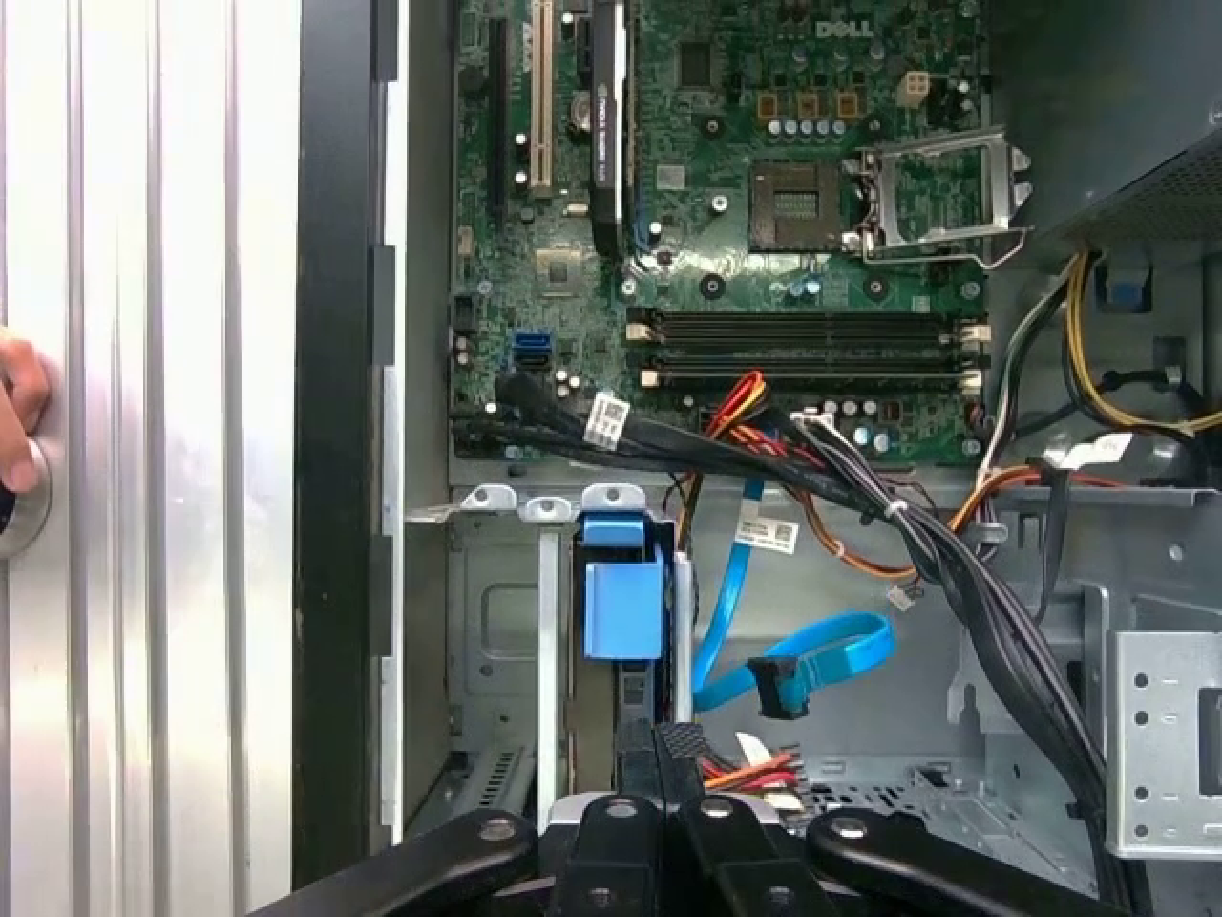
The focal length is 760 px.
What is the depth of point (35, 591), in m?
0.373
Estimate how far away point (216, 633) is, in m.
0.372
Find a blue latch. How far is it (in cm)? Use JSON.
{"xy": [621, 587], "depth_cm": 20.9}
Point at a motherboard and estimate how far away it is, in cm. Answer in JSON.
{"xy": [711, 190], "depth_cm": 35.1}
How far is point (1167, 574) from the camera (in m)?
0.229
